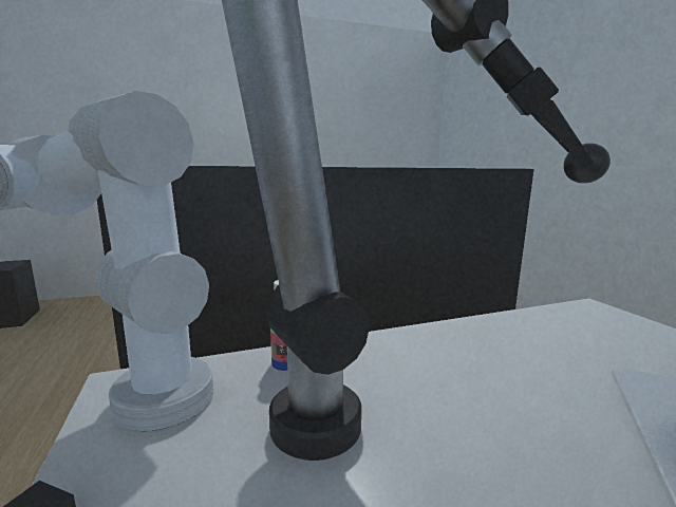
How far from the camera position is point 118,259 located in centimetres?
42.0

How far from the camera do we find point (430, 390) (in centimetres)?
53.3

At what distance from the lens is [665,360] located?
2.042 feet

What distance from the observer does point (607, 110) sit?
2.294m

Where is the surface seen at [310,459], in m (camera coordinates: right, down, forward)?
(-0.030, 0.222, 0.400)

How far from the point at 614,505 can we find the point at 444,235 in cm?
70.6

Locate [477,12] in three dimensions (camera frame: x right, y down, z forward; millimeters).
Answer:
(217, -374, 576)

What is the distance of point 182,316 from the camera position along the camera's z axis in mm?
444

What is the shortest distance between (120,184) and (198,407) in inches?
11.16

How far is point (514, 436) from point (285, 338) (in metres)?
0.299

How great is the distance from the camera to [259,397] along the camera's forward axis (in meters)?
0.511

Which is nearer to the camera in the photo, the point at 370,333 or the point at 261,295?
the point at 370,333

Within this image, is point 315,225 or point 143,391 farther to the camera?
point 143,391

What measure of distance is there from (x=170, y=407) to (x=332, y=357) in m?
0.215

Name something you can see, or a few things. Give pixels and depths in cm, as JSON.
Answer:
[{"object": "ball", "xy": [590, 169], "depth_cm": 60.6}]

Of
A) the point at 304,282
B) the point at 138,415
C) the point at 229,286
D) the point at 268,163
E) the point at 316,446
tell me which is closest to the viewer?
the point at 268,163

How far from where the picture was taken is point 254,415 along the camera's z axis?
0.475 metres

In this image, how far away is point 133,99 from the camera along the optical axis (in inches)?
14.46
